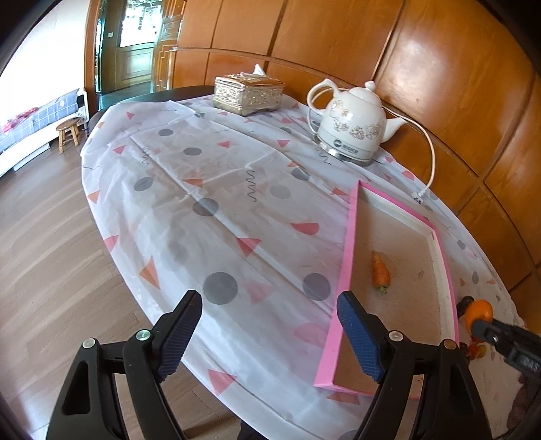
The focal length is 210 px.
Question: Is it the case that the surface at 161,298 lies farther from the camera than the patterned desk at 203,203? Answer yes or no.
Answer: no

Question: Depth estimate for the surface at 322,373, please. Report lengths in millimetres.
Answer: 131 millimetres

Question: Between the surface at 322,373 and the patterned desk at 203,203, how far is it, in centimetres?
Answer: 21.2 centimetres

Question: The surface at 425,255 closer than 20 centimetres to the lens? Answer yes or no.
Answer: no

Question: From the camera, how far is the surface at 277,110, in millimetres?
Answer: 525 millimetres

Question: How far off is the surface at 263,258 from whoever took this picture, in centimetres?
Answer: 20.4 centimetres

